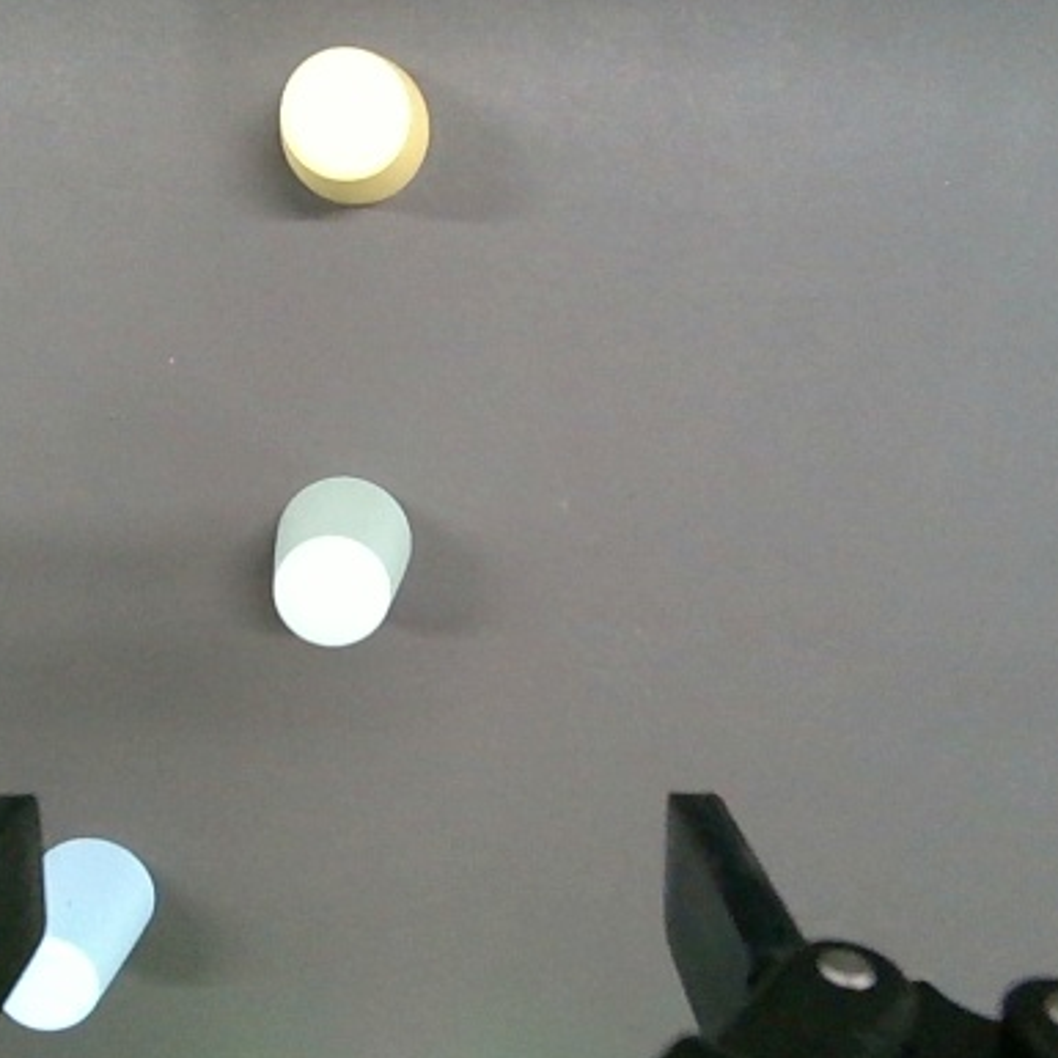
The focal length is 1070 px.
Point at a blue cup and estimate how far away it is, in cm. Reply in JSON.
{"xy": [83, 938], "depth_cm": 56.8}
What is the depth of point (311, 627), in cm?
50.6
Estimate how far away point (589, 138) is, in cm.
54.7
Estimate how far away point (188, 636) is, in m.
0.606
